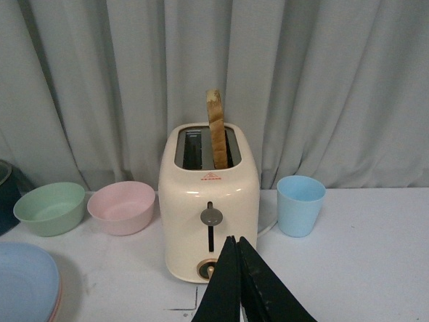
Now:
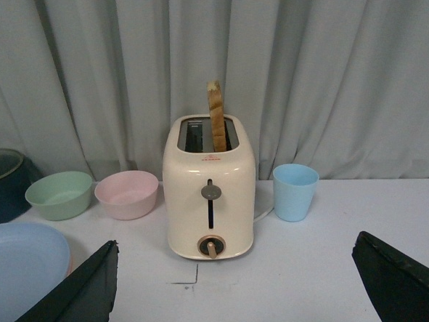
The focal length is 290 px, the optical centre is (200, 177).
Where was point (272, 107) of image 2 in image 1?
[276, 115]
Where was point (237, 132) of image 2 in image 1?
[239, 145]
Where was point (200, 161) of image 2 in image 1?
[199, 180]
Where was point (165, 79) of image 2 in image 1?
[161, 85]
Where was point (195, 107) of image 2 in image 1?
[194, 115]
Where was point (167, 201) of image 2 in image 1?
[164, 222]
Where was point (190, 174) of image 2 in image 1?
[189, 196]
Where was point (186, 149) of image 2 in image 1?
[184, 163]
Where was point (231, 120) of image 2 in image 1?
[232, 129]
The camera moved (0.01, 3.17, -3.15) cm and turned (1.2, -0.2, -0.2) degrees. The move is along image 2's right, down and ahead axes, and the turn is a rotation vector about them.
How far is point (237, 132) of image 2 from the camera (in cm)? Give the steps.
Match in image 1: (239, 145)
Lens distortion: small
Without the rotation = (239, 145) rotated by (-1.2, 0.2, 0.2) degrees = (240, 151)
Disparity in y = 151 - 132 = 19 px
Pixels from centre = 151 - 177 = -26 px
Depth = (focal length * move down - pixels from centre * move ahead) / disparity = (290 * 3.17 - (-26) * (-3.15)) / 19 = (919.3 - 81.9) / 19 = 837.4 / 19 = 44.1 cm
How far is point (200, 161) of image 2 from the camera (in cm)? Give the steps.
Match in image 1: (199, 180)
Lens distortion: small
Without the rotation = (199, 180) rotated by (-1.2, 0.2, 0.2) degrees = (200, 186)
Disparity in y = 186 - 161 = 25 px
Pixels from centre = 186 - 177 = 9 px
Depth = (focal length * move down - pixels from centre * move ahead) / disparity = (290 * 3.17 - 9 * (-3.15)) / 25 = (919.3 - (-28.35)) / 25 = 947.65 / 25 = 37.9 cm
